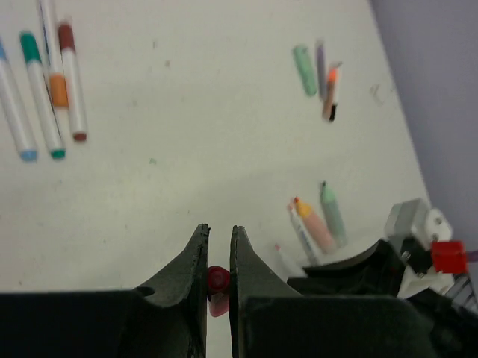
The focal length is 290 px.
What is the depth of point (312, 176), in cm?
45.4
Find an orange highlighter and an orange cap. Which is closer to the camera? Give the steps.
Orange highlighter: at (316, 227), depth ~ 42.1 cm
Orange cap: at (57, 80), depth ~ 27.8 cm
Compare the depths: 27.8 < 42.1
Answer: orange cap
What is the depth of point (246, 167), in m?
0.389
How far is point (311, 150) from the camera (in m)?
0.463
